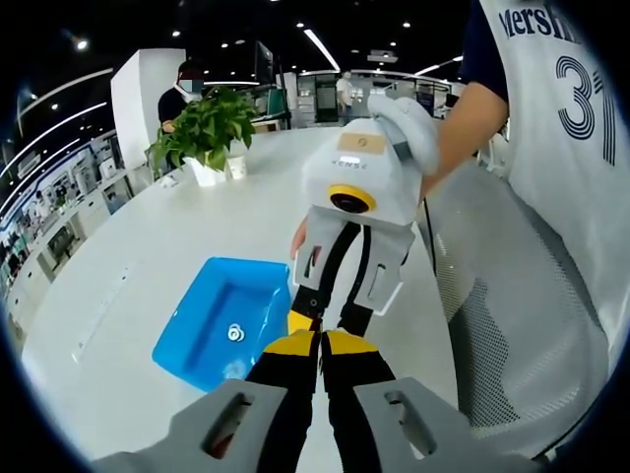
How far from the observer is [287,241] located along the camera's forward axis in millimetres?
368

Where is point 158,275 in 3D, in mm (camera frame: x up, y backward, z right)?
(-71, -306, -305)

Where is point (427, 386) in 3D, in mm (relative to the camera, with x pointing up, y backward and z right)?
(-157, -156, 115)

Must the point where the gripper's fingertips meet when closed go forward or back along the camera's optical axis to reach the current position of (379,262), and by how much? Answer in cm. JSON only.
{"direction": "forward", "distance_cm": 3.1}

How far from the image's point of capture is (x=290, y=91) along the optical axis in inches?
193.21

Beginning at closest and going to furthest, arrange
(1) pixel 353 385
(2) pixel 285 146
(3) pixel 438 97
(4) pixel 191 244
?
(1) pixel 353 385 → (4) pixel 191 244 → (2) pixel 285 146 → (3) pixel 438 97

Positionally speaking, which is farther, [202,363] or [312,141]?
[312,141]

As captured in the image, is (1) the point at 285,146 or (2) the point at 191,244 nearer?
(2) the point at 191,244

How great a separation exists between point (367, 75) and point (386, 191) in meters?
6.381

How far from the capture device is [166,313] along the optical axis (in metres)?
0.242

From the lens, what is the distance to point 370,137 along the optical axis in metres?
0.104

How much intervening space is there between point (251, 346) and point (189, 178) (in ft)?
2.756

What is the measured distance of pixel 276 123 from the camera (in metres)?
2.765

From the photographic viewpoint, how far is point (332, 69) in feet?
14.499

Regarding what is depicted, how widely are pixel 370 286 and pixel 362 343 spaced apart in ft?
0.183

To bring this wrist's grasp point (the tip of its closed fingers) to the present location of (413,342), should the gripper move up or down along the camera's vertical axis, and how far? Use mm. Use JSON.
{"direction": "down", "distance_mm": 63}

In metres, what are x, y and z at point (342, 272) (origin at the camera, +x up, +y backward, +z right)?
(-0.050, -0.304, 0.034)

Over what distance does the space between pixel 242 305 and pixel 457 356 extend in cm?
28.6

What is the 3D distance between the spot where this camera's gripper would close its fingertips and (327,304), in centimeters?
4.1

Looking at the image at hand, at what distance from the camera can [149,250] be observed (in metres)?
0.370

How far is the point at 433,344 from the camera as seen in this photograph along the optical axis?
7.68 inches

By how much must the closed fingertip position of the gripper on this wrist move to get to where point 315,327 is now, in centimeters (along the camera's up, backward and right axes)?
(-0.9, -3.3, -0.6)

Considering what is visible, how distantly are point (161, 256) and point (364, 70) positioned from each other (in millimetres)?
6370

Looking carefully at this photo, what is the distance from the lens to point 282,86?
1.439 m

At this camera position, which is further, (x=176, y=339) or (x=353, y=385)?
(x=176, y=339)

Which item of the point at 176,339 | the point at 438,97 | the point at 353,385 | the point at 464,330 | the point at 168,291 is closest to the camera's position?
the point at 353,385

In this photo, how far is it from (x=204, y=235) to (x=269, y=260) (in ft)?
0.617
